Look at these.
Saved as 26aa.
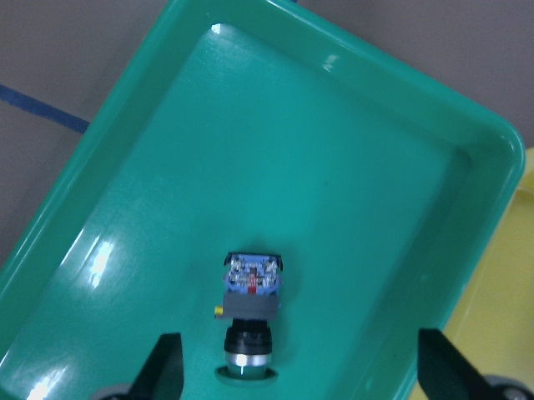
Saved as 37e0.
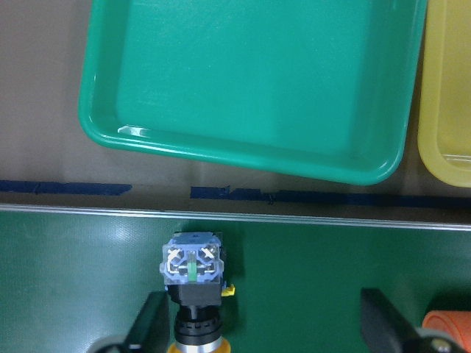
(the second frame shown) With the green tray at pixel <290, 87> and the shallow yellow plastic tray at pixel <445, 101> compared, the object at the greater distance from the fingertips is the shallow yellow plastic tray.
